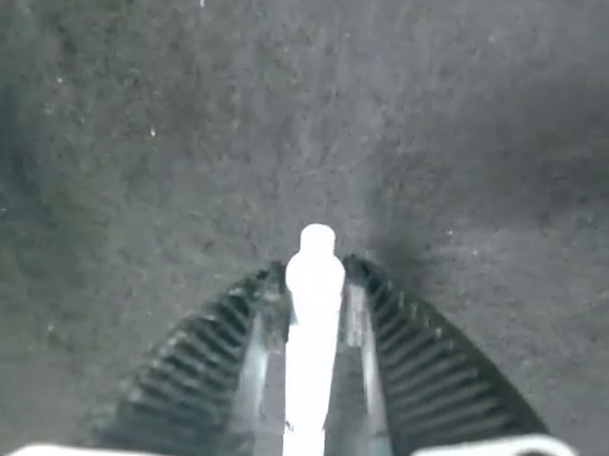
[request] How far from the camera would you say the slim white pen-like stick at pixel (309, 350) is in millimetres?
[reply] Approximately 136 mm
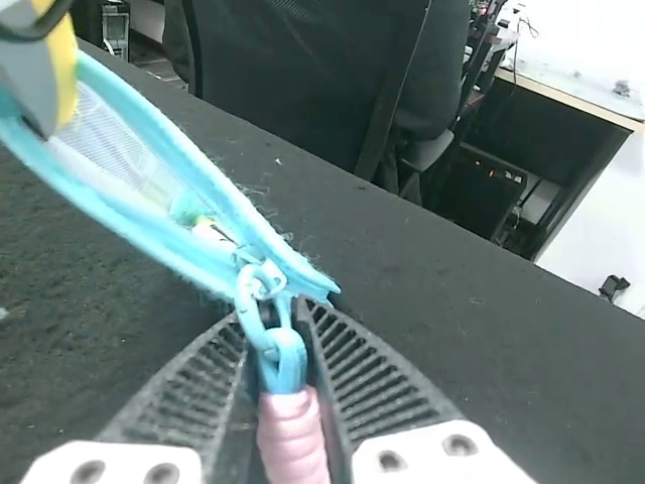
[request] How far from the camera would you say pixel (559, 134) is in millimetres?
[reply] Approximately 1309 mm
